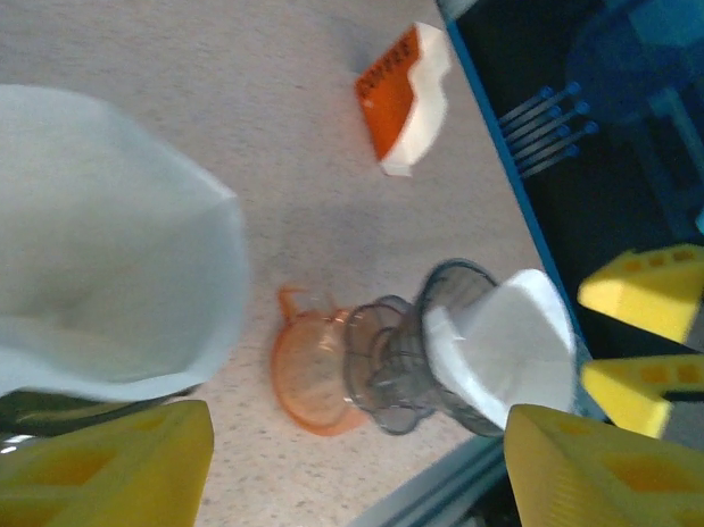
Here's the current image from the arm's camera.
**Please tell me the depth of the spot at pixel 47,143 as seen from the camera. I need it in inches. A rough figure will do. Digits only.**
5

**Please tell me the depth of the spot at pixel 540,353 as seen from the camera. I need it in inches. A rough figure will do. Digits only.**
11

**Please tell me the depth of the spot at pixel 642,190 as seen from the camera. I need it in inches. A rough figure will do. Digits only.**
26

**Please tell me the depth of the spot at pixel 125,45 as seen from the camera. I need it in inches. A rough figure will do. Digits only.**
15

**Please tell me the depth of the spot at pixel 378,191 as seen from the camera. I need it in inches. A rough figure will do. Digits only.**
20

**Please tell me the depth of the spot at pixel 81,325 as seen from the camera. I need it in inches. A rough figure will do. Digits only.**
7

